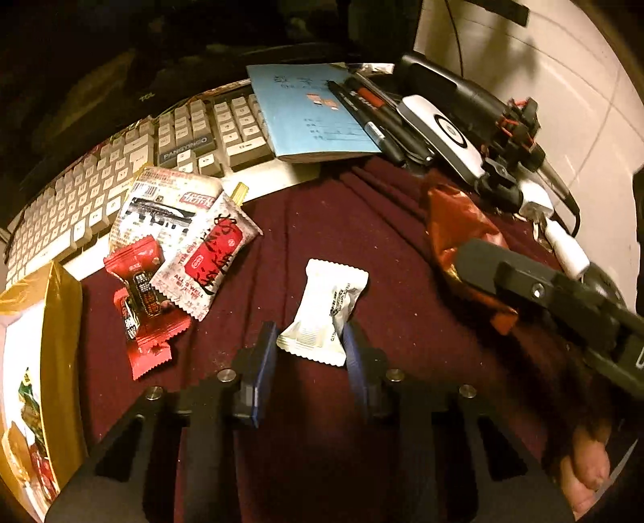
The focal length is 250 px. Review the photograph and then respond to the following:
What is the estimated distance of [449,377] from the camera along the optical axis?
110 millimetres

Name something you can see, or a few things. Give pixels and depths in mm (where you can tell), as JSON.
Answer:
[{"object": "white snack packet", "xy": [324, 311], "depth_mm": 131}, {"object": "dark red cloth", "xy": [362, 225], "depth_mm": 163}, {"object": "gold-edged box", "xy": [60, 342]}]

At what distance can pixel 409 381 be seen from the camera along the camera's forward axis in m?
0.07

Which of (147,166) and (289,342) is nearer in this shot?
(289,342)

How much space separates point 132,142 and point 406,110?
0.27 metres

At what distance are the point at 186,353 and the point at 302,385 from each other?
0.07 metres

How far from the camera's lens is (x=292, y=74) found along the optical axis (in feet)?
0.70

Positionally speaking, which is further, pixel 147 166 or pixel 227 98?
pixel 227 98

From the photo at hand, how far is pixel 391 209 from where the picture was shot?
0.17 m

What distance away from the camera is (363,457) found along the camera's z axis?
0.09 meters

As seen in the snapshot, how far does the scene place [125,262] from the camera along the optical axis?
0.378 ft

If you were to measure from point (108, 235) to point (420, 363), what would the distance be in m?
0.26

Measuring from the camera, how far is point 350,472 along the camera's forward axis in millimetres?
90

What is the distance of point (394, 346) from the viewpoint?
122mm

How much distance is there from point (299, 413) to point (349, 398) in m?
0.03

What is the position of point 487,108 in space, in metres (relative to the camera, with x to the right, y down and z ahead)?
(0.153, -0.136, 0.143)

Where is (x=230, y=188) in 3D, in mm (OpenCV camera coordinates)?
(-63, -60, 182)

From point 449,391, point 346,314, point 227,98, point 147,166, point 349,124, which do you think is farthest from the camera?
point 227,98
